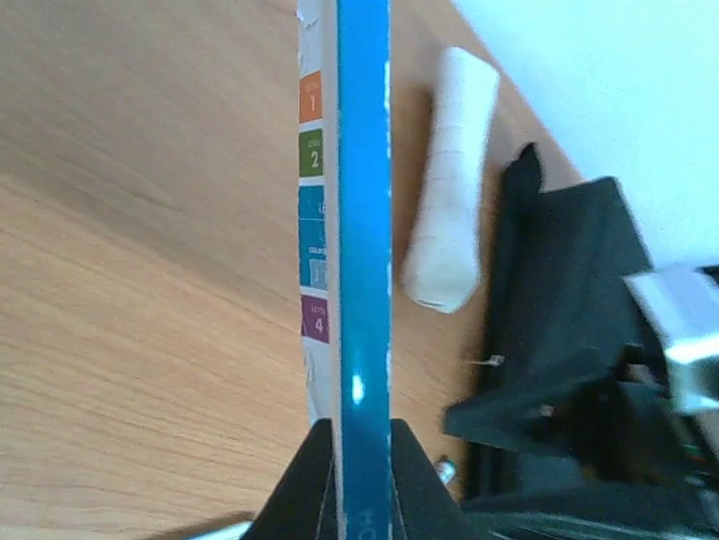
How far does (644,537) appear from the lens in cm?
18.6

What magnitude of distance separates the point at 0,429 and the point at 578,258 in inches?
18.33

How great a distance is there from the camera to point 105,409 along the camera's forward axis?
25.5 cm

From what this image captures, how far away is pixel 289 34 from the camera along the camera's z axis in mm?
370

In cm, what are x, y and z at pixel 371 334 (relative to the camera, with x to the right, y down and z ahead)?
(0.1, 0.7, 6.2)

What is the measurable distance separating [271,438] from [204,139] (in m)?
0.18

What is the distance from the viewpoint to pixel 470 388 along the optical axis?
0.48 m

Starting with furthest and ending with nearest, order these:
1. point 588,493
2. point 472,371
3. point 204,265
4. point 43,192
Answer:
point 472,371 → point 204,265 → point 43,192 → point 588,493

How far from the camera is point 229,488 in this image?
29.6cm

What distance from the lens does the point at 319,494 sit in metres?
0.07

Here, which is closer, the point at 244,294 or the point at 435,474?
the point at 435,474

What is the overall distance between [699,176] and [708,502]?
0.66m

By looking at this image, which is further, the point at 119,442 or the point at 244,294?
the point at 244,294

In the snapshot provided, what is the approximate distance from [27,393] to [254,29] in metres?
0.26

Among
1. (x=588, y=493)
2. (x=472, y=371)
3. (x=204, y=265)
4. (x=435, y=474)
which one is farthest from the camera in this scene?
(x=472, y=371)

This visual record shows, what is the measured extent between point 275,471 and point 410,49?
0.37 meters

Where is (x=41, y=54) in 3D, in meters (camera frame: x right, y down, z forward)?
(-0.154, -0.104, 0.250)

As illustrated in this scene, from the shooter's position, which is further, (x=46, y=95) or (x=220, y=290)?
(x=220, y=290)

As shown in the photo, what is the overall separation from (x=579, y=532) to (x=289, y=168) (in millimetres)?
264

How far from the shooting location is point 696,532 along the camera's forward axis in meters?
0.18

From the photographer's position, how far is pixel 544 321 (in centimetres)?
46.6

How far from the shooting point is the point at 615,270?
553 mm

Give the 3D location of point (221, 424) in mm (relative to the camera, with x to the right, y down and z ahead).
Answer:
(-77, 87, 297)
